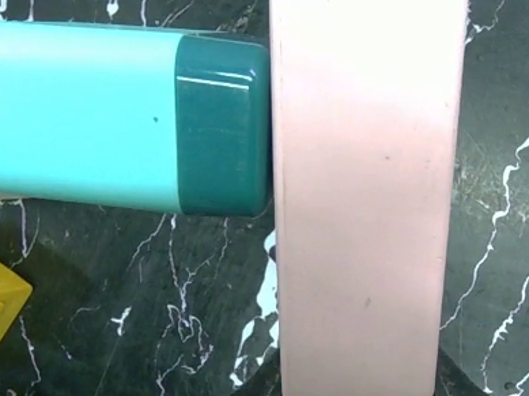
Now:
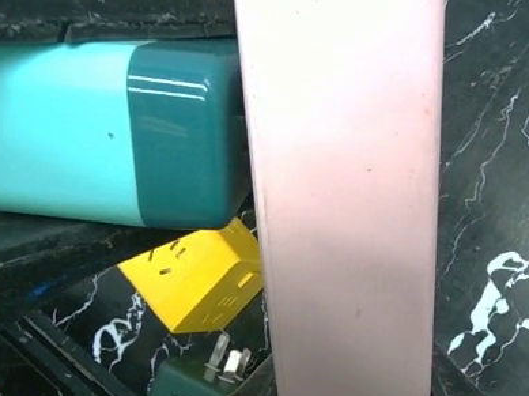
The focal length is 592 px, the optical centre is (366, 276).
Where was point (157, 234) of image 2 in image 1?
moved
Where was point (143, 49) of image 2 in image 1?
moved
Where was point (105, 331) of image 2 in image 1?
out of view
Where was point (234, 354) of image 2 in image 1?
out of view
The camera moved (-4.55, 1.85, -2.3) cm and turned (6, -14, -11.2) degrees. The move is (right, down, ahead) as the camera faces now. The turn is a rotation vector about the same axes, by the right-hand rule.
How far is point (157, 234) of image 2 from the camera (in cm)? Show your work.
In image 1: it moved, so can't triangulate
Depth by eye ≈ 10.3 cm
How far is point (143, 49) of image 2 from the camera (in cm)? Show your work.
In image 1: it moved, so can't triangulate
Depth by eye ≈ 8.2 cm
